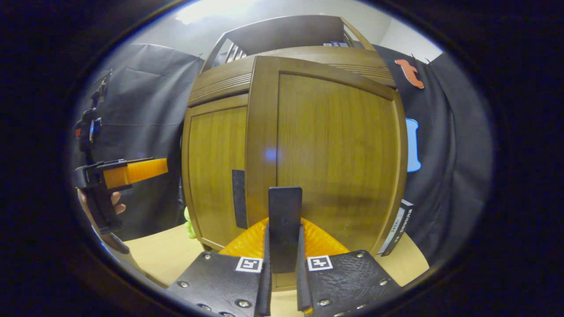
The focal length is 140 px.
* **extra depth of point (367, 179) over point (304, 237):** 5.1 cm.
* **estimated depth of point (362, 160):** 14.2 cm.
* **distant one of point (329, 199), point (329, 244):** Point (329, 199).
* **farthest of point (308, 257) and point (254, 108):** Point (254, 108).
